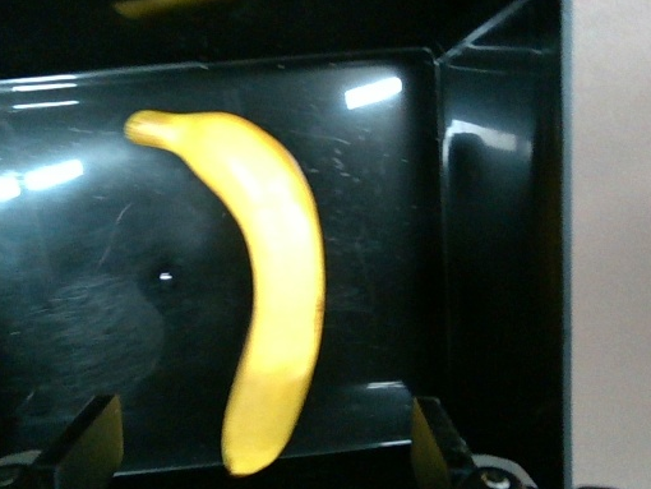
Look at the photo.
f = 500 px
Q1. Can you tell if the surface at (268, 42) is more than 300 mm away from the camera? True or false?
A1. False

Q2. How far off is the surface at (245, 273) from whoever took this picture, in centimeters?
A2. Its depth is about 26.6 cm.

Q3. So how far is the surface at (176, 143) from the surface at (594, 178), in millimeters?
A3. About 228 mm, straight-line.

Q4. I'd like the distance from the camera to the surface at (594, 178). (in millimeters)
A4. Maybe 285 mm.

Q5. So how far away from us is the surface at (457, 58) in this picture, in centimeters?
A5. Roughly 24.9 cm from the viewpoint.

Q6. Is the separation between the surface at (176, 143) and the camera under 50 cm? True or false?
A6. True

